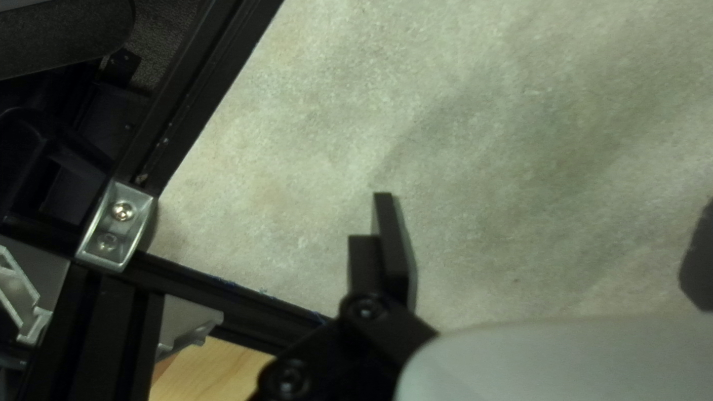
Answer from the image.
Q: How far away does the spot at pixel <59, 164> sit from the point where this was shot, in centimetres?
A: Roughly 32.8 centimetres.
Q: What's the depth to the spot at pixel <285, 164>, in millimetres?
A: Roughly 219 millimetres.
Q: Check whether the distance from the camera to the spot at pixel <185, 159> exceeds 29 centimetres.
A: Nope.
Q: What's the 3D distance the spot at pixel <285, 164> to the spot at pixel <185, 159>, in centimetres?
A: Roughly 4.0 centimetres.
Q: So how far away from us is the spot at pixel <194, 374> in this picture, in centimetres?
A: Roughly 29.3 centimetres.
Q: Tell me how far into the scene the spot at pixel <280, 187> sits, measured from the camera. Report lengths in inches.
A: Roughly 8.9 inches.
